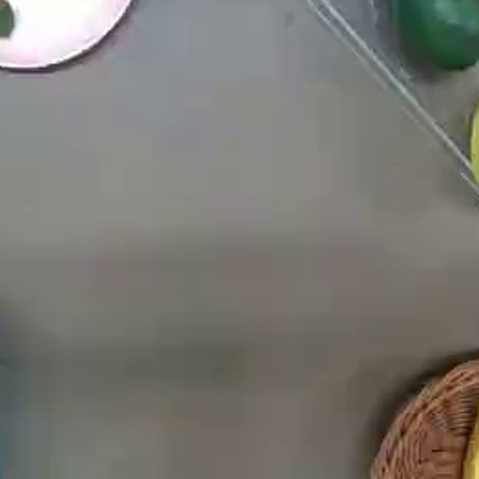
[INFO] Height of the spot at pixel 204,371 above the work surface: 0.0 cm
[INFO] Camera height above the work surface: 61.6 cm
